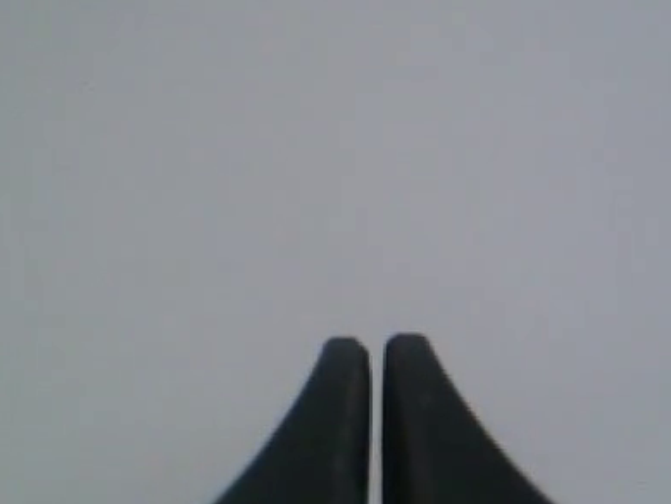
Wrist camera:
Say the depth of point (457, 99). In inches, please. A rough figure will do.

22 inches.

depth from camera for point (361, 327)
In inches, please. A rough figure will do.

23 inches.

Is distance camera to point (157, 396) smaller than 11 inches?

No.

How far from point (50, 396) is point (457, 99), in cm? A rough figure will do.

34 centimetres.

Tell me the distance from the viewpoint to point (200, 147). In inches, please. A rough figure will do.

22 inches.

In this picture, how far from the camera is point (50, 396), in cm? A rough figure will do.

60 centimetres.

